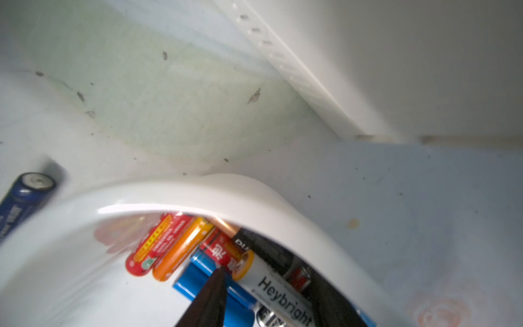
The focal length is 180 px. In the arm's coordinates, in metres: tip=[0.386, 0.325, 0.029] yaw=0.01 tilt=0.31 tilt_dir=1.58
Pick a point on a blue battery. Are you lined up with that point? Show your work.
Blue battery: at (193, 278)
Spot straight below the gripper: (263, 272)
Offset right in the picture ≈ -0.035 m
Offset up in the picture ≈ -0.002 m
Picture right, in the arm's axes = (cos(yaw), sin(yaw)) = (cos(0.01), sin(0.01)) = (1.000, 0.010)
Picture up, in the arm's axes = (-sin(yaw), cos(yaw)) = (-0.010, 1.000)
Move = offset right × picture right + offset up × picture up = -0.035 × (1.000, 0.010) + (-0.002) × (-0.010, 1.000) = (-0.035, -0.002) m
Target = tip + move = (0.386, 0.325) + (-0.035, -0.002) = (0.351, 0.323) m
Length of the move = √((-0.035)² + (-0.002)²) = 0.035 m
Lined up (within 0.02 m)? 0.035 ≥ 0.02, so no
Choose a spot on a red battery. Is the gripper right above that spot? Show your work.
Red battery: at (171, 225)
Spot straight below the gripper: (263, 272)
Offset right in the picture ≈ -0.045 m
Offset up in the picture ≈ 0.025 m
Picture right, in the arm's axes = (cos(yaw), sin(yaw)) = (cos(0.01), sin(0.01)) = (1.000, 0.010)
Picture up, in the arm's axes = (-sin(yaw), cos(yaw)) = (-0.010, 1.000)
Move = offset right × picture right + offset up × picture up = -0.045 × (1.000, 0.010) + 0.025 × (-0.010, 1.000) = (-0.045, 0.025) m
Target = tip + move = (0.386, 0.325) + (-0.045, 0.025) = (0.341, 0.350) m
Length of the move = √((-0.045)² + 0.025²) = 0.051 m
Lined up (within 0.02 m)? 0.051 ≥ 0.02, so no
